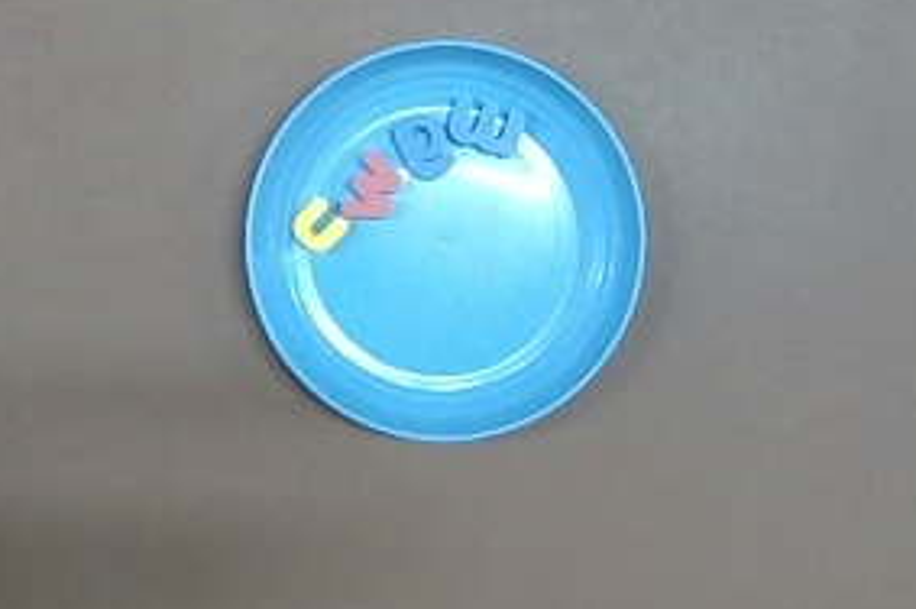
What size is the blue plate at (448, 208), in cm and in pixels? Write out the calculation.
Physical size: about 19.6 cm
Edge pixels: (445, 43), (445, 438)
Apparent size = 438 - 43 = 395 px
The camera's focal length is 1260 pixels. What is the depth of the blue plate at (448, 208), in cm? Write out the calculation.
Distance from the camera = focal length * physical size / apparent size = 1260 * 19.6 / 395 = 62.5 cm
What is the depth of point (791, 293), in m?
0.639
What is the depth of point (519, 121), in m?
0.627
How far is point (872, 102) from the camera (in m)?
0.630
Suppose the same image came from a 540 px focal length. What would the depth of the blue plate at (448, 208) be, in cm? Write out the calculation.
Distance from the camera = focal length * physical size / apparent size = 540 * 19.6 / 395 = 26.8 cm
